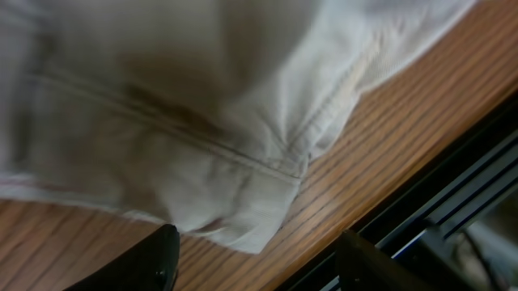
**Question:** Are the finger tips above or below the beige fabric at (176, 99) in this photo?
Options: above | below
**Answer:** below

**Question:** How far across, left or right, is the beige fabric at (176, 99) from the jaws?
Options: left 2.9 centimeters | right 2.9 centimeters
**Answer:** left 2.9 centimeters

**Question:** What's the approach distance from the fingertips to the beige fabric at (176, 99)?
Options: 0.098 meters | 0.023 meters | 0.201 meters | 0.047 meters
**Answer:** 0.023 meters

